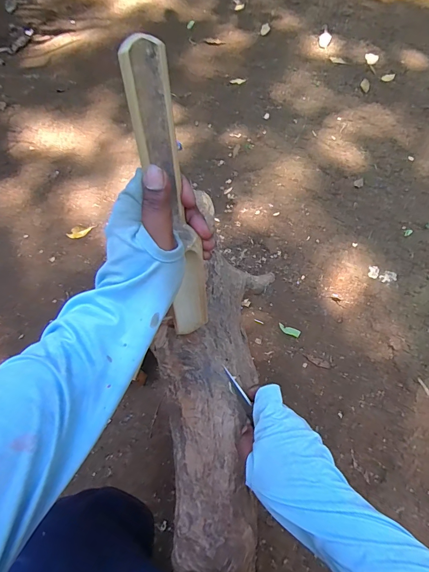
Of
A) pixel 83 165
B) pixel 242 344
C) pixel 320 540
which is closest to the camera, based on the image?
pixel 320 540

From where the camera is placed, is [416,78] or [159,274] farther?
[416,78]

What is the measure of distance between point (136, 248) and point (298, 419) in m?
0.260

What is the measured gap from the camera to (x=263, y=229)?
1.203m

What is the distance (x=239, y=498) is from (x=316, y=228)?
3.232ft

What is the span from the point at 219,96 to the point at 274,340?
114.1cm

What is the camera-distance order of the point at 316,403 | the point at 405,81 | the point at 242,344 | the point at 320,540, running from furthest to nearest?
the point at 405,81
the point at 316,403
the point at 242,344
the point at 320,540

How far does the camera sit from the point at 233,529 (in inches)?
15.64

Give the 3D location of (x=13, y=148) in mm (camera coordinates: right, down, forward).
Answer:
(-828, -564, 1392)

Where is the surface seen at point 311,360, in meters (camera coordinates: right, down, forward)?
(0.296, 0.226, 1.030)

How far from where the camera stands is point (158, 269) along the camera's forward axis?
25.8 centimetres

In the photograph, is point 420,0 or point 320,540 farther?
point 420,0

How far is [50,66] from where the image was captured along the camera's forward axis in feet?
5.318

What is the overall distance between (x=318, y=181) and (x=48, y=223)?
1.022 meters

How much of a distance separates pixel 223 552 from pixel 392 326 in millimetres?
870

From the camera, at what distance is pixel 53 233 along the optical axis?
121.9 cm

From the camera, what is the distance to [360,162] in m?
1.345

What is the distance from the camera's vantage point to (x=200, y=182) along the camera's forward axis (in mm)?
1334

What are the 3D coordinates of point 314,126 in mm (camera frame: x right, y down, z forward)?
(417, -668, 1417)

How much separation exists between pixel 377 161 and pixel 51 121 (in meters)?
1.377

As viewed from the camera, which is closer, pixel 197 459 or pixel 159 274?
pixel 159 274

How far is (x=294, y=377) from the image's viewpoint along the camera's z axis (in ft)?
3.317

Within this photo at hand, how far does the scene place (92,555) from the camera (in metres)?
0.395
